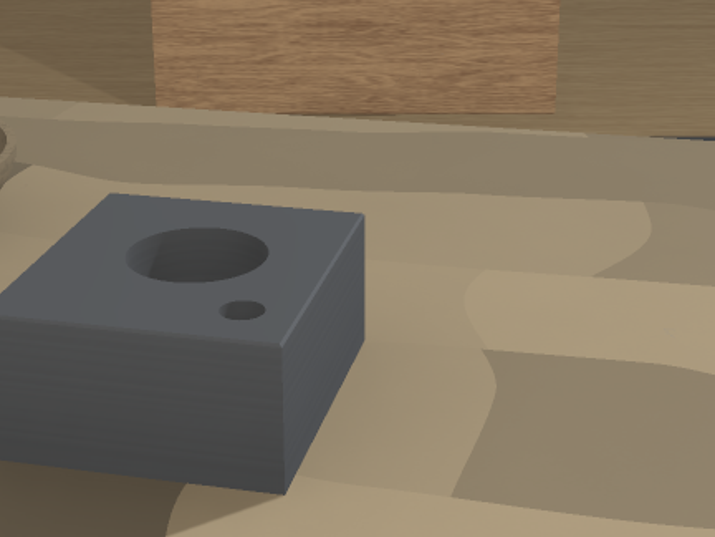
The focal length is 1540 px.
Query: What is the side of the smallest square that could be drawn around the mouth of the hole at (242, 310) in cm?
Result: 0.8
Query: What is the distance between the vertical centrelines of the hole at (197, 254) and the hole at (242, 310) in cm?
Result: 2.7
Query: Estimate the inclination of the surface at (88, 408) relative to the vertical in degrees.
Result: 0
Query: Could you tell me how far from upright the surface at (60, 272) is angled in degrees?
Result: 90
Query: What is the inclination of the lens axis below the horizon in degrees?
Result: 23
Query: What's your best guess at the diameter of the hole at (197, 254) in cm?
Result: 2.7
